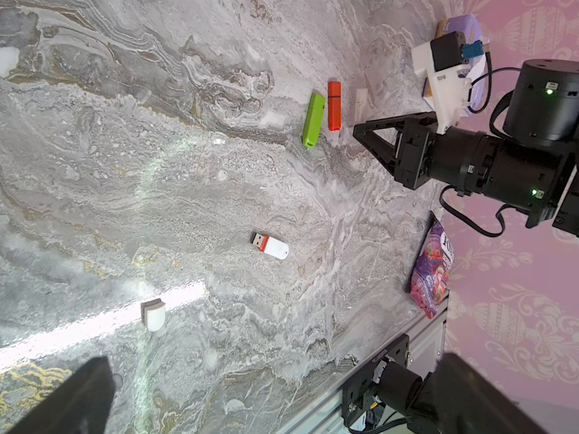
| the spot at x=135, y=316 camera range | 27.8 centimeters |
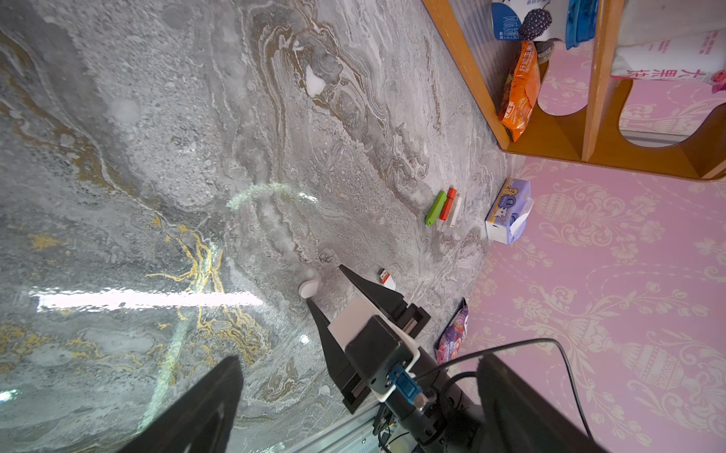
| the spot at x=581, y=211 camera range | 70.4 centimeters |
